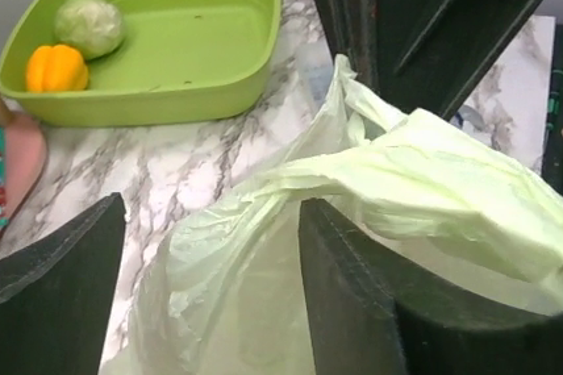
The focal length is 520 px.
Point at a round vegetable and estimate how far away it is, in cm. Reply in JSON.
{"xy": [88, 23], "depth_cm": 69.3}
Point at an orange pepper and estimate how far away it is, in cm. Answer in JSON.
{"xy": [55, 69], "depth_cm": 64.9}
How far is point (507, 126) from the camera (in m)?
0.563
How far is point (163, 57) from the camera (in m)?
0.731
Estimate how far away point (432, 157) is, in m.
0.123
